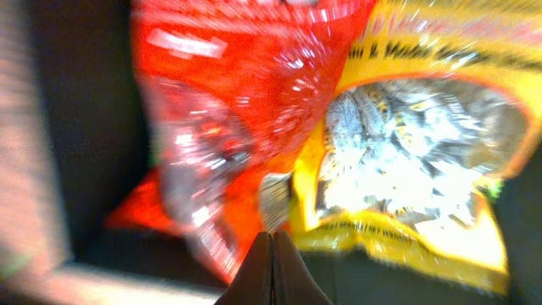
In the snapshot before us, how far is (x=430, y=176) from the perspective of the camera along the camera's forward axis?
4.44 inches

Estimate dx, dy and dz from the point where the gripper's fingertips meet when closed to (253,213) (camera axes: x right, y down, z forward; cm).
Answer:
(-0.6, -0.8, 2.2)

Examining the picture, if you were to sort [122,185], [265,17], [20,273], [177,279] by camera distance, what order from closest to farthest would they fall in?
[265,17] → [177,279] → [122,185] → [20,273]

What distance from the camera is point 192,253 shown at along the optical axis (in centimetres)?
12.7

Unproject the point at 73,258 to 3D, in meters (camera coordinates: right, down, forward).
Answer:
(-0.086, 0.048, 0.120)

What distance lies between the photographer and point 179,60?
0.337 ft

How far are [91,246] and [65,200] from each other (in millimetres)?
28

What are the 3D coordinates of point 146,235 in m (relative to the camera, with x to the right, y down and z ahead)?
(-0.059, 0.041, 0.133)

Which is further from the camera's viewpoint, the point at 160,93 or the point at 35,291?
the point at 35,291

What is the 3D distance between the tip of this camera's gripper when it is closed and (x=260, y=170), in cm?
3.1

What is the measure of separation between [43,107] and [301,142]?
99mm

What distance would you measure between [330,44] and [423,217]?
0.086m

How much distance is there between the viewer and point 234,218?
0.361 feet

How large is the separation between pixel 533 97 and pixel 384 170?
0.180 feet

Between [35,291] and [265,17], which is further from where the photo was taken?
[35,291]

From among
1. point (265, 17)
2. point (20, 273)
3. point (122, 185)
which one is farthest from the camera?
point (20, 273)

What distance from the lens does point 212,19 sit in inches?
3.86

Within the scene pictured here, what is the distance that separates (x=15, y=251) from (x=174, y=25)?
26.2 centimetres

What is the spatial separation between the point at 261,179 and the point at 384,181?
5.3 centimetres

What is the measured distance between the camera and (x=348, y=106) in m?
0.105

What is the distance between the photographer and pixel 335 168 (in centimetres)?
11.9

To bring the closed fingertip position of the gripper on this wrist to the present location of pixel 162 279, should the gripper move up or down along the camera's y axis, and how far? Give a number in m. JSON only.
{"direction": "down", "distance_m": 0.020}

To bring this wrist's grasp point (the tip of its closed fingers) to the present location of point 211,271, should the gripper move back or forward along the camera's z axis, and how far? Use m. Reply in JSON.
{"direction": "forward", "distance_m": 0.024}

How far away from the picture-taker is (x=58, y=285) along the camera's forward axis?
0.242 metres

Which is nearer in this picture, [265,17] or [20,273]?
[265,17]

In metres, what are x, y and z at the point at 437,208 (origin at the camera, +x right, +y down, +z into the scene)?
(0.073, 0.025, 0.118)

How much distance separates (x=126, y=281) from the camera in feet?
0.378
